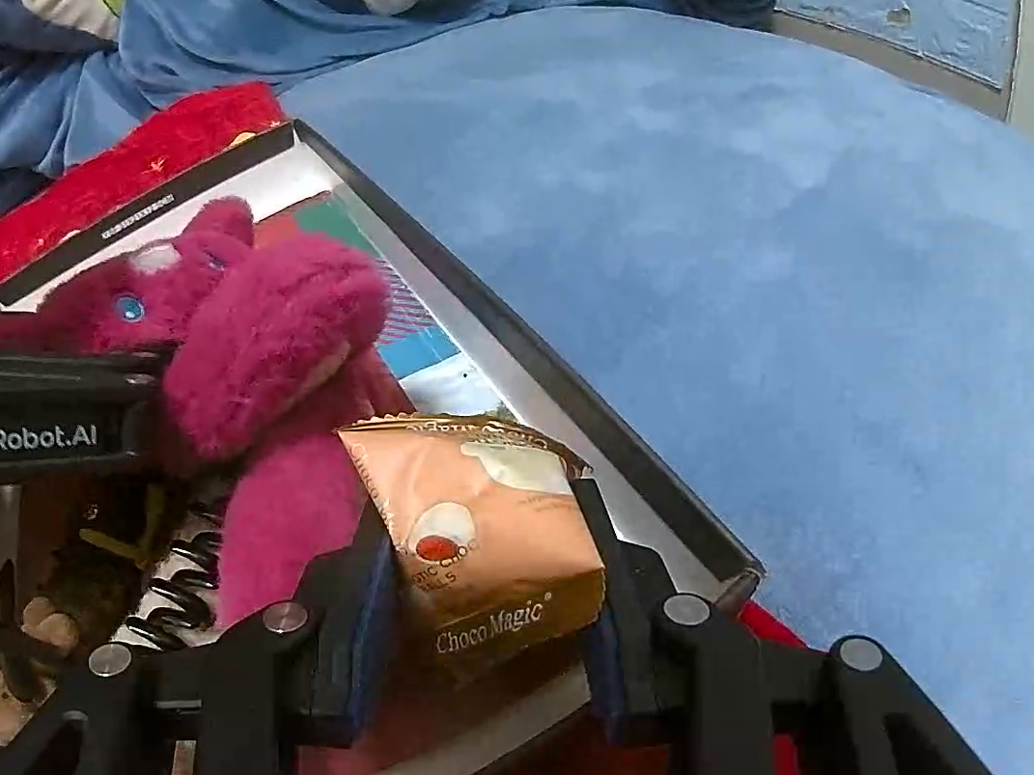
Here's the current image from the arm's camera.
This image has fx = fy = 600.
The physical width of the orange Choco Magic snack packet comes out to 3.0 cm.
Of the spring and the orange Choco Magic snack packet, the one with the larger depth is the spring.
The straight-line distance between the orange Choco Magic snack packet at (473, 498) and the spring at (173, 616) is 9.6 cm.
